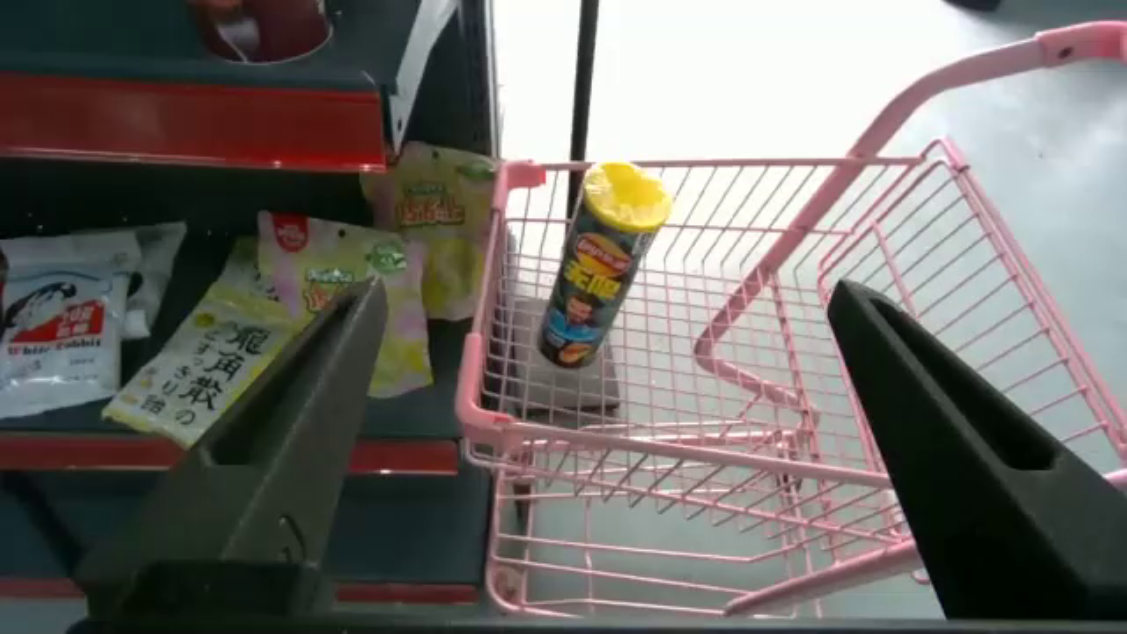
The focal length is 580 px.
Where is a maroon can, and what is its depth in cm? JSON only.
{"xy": [256, 32], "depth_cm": 28.2}
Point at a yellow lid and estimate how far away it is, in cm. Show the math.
Pixel: (624, 192)
Edges: (585, 197), (670, 197)
Size in pixels = 670 - 585 = 85 px
True size ≈ 6.5 cm
Distance = focal length × true size / size in pixels = 580 × 6.5 / 85 = 44.4 cm
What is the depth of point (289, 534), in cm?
7.6
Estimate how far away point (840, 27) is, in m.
2.489
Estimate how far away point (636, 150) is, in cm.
188.3
